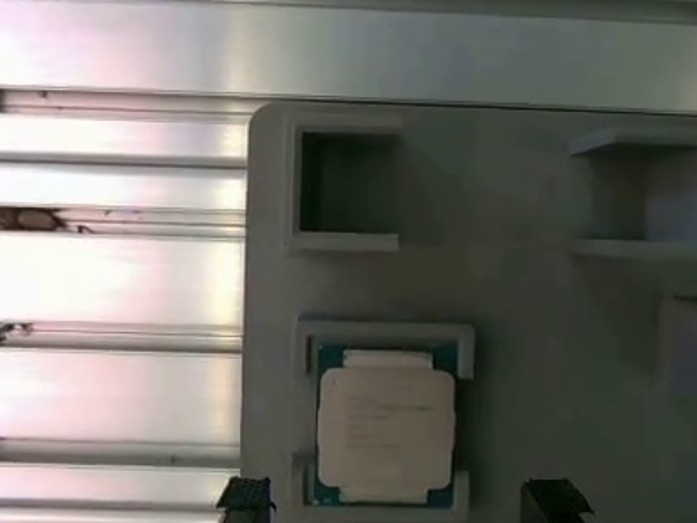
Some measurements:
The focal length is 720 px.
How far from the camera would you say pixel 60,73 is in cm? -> The camera is 23.9 centimeters from pixel 60,73.
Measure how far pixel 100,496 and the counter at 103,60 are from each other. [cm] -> ~15.0 centimeters
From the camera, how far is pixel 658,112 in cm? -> That's 24.4 centimeters.
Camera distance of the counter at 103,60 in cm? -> The counter at 103,60 sits about 23.9 centimeters away.
